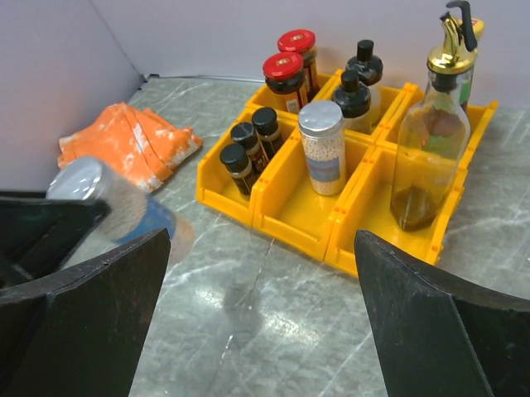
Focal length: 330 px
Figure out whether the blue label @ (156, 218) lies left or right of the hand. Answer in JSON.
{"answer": "left"}
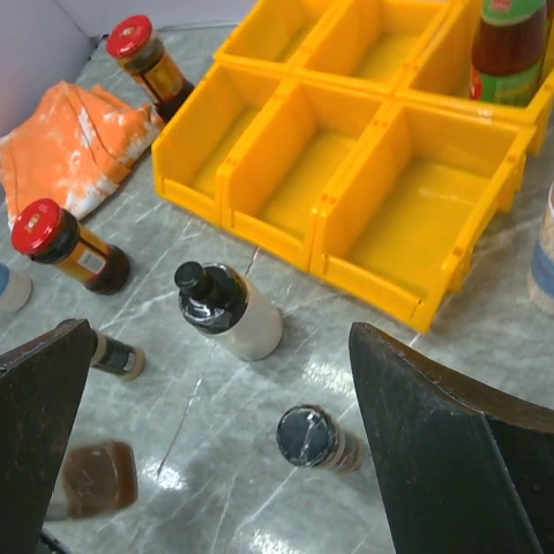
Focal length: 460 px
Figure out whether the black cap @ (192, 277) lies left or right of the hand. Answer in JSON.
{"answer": "left"}
